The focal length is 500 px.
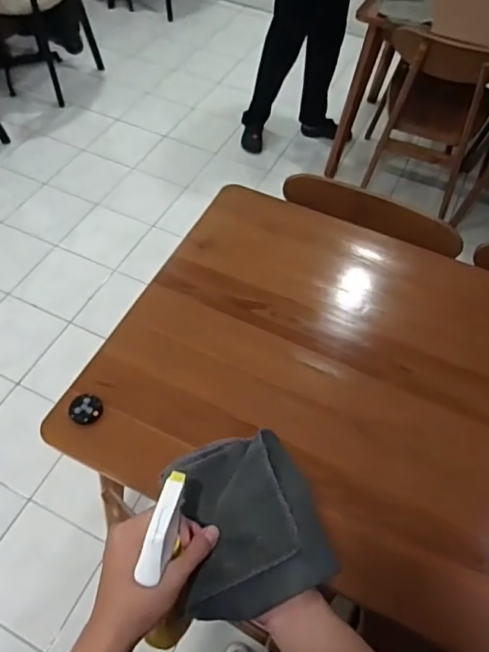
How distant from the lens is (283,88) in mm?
2279

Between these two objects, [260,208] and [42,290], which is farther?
[42,290]

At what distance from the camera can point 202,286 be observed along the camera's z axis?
1.085 metres

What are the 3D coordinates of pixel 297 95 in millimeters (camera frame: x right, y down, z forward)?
(247, -1079, 2324)

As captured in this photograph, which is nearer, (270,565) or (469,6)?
(270,565)

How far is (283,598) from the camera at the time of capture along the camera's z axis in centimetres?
47.7

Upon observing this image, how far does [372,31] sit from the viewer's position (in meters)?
1.821

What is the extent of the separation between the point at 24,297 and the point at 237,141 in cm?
121.7

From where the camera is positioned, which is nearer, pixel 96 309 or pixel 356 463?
pixel 356 463

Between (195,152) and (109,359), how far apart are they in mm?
1630

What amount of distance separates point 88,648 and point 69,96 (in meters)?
2.735

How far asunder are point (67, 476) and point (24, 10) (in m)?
1.986

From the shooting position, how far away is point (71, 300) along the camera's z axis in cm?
196.7

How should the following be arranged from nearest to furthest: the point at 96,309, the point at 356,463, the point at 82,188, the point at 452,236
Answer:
the point at 356,463 < the point at 452,236 < the point at 96,309 < the point at 82,188

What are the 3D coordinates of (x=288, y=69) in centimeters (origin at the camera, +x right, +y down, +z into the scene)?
(19.5, -114.2, 221.4)

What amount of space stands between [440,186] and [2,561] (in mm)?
2329

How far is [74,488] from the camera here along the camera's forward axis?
1.547m

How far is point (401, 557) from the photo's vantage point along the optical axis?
2.426 ft

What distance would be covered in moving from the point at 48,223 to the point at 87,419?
1529mm

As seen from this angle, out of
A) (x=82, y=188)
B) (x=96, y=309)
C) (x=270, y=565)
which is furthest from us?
(x=82, y=188)

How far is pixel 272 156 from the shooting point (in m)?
2.418

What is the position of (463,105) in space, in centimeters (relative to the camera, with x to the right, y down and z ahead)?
(77.0, -77.5, 174.4)

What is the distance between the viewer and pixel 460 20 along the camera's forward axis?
6.536 feet
